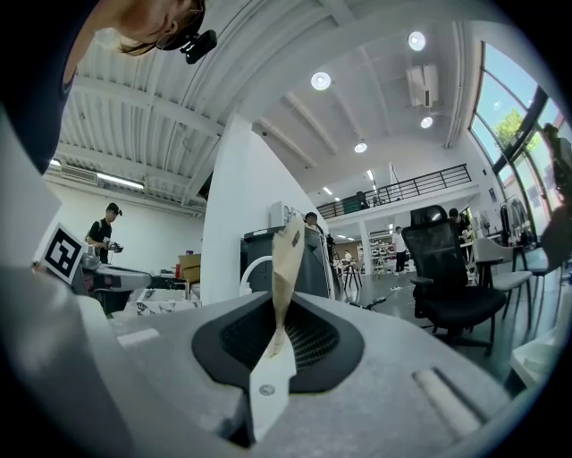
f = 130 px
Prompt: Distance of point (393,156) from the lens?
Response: about 424.5 centimetres

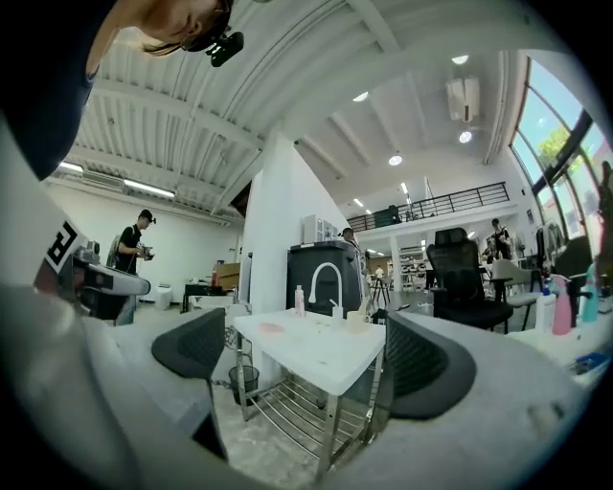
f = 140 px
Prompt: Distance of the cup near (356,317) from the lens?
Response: about 63.0 centimetres

